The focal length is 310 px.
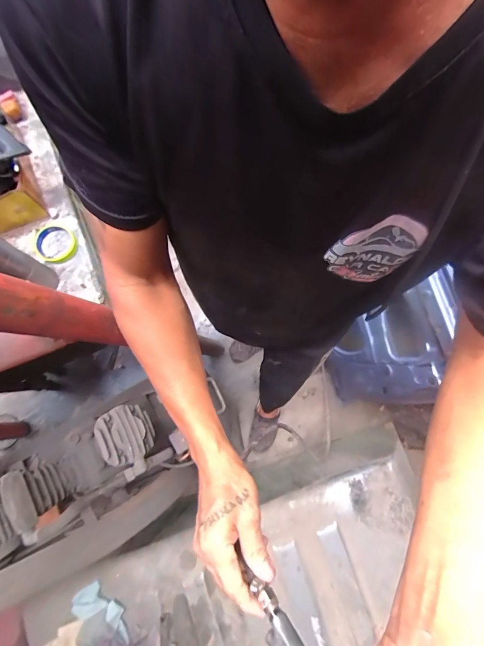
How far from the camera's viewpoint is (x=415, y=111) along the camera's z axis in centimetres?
16.7

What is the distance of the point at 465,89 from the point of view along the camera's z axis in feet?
0.516

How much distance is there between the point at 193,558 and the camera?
84.3 centimetres

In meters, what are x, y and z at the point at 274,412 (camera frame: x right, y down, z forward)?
(0.133, 0.372, 1.266)

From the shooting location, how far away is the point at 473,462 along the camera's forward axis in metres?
0.236

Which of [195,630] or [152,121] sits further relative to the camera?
[195,630]

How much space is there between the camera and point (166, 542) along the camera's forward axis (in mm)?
886

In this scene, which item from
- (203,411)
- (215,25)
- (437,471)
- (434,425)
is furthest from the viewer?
(203,411)

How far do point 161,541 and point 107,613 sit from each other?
19.5 cm

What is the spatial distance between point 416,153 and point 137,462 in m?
0.703

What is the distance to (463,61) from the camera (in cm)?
14.9

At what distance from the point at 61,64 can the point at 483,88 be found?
232 mm

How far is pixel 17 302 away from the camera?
1.253 ft

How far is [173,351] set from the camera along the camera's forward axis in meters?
0.372

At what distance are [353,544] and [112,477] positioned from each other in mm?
696

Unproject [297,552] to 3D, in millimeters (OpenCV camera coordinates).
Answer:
(152, 629, 825)

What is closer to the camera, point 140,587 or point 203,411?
point 203,411

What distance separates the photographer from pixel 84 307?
49.5 cm

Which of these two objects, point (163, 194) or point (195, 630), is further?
point (195, 630)

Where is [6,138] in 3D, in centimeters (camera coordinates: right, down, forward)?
(-43.3, -33.9, 59.6)

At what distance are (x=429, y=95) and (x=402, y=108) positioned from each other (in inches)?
0.50

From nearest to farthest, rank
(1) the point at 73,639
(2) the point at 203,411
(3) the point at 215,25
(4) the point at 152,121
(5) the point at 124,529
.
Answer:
1. (3) the point at 215,25
2. (4) the point at 152,121
3. (2) the point at 203,411
4. (5) the point at 124,529
5. (1) the point at 73,639

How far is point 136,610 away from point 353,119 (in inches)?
44.77
